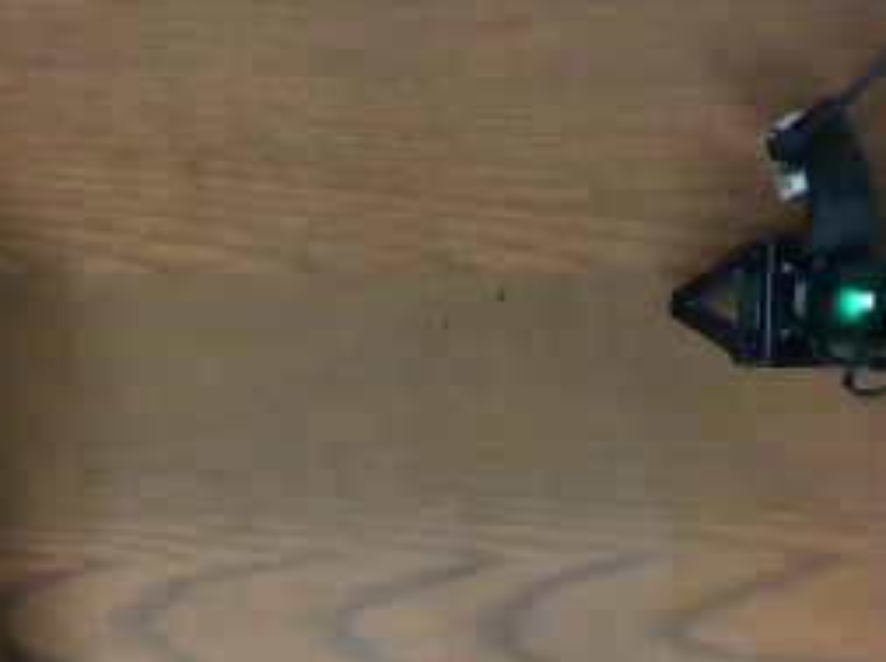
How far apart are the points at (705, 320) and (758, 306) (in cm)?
4.9
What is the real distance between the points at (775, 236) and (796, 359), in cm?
6.3
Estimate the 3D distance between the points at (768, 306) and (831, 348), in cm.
4.1
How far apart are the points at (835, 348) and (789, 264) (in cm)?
4.8
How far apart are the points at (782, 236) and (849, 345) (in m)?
0.063
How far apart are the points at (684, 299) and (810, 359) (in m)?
0.098
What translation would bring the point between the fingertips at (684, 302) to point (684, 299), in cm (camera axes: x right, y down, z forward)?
-0.1, -0.2, -0.8
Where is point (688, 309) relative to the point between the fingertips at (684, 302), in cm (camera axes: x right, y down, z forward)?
0.0, 0.4, -1.1
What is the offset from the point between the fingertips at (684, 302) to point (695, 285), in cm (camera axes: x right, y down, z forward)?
0.3, -0.9, -1.5
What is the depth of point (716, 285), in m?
0.861
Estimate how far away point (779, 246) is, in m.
0.784
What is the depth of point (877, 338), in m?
0.770
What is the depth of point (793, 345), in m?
0.795
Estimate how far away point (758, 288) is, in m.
0.821
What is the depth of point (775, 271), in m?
0.783
